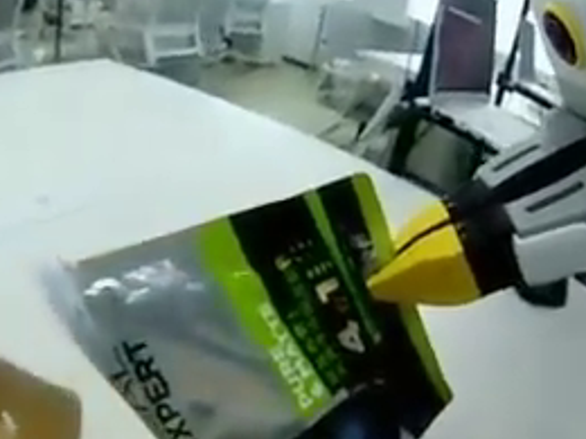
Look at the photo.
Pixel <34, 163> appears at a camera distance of 53.7 cm.
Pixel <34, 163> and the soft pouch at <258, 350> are 51.2 cm apart.
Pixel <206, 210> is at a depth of 52.1 cm.
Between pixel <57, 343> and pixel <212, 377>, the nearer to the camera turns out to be pixel <212, 377>.
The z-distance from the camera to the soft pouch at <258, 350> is 14.8 cm.
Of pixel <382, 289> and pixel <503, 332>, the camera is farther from pixel <503, 332>.
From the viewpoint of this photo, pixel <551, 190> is 16.8 cm away.
